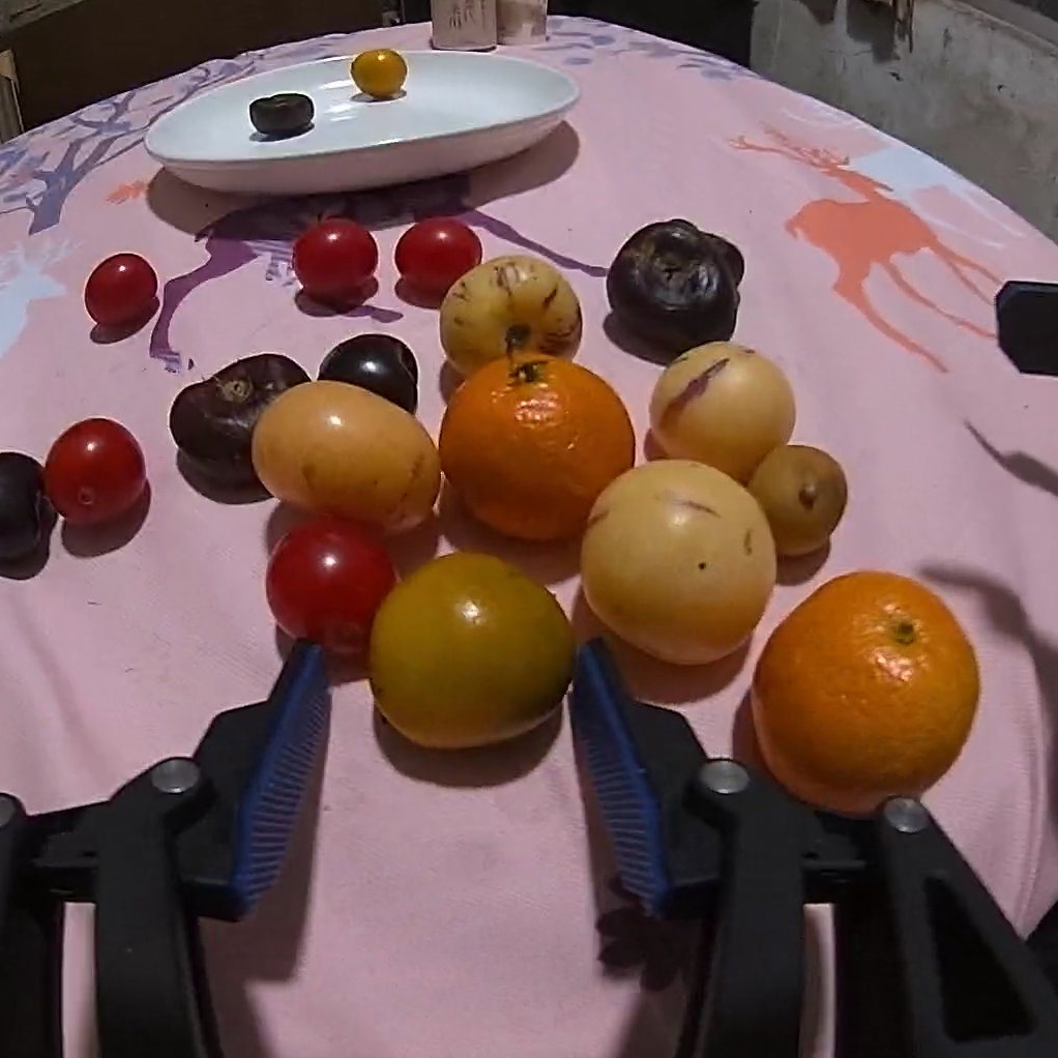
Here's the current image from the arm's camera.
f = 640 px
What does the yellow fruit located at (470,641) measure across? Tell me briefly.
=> Somewhere near 3.6 centimetres.
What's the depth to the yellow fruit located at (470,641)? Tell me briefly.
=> 10.3 centimetres.
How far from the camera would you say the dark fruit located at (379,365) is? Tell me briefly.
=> About 16.6 centimetres.
